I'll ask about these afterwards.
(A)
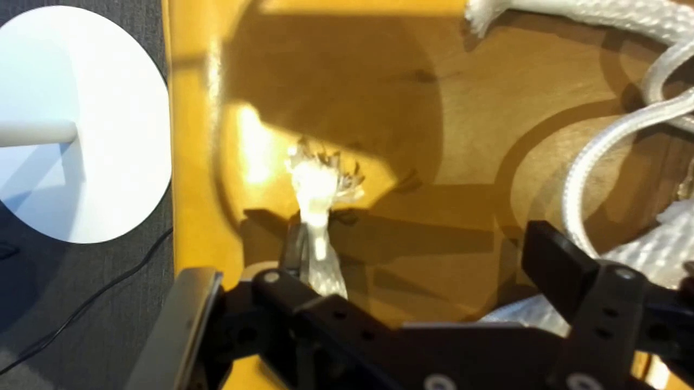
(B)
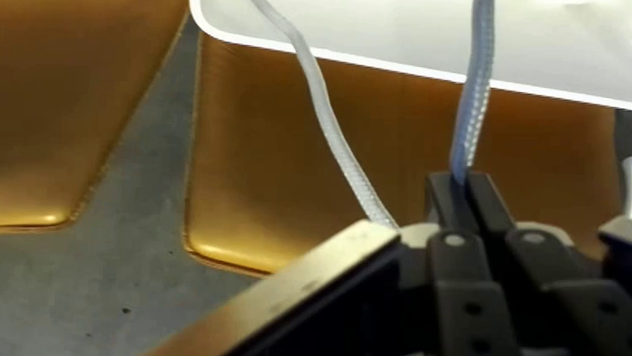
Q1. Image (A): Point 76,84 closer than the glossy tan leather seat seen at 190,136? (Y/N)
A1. N.

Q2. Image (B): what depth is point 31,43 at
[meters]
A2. 0.53 m.

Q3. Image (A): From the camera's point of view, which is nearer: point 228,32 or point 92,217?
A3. Point 228,32.

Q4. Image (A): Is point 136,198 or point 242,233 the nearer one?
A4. Point 242,233.

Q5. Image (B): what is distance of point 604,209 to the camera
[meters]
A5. 0.51 m.

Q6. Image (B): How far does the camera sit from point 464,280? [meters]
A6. 0.11 m.

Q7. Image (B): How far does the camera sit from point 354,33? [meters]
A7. 0.47 m.

